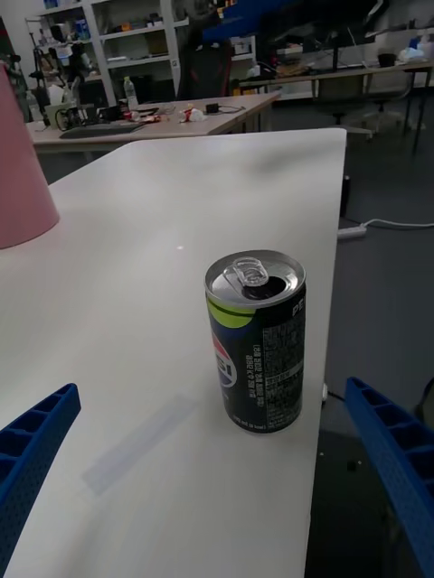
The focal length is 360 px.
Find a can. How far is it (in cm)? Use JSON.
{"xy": [255, 342], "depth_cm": 17.9}
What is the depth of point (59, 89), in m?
2.156
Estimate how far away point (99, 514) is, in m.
0.192
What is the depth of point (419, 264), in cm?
171.0
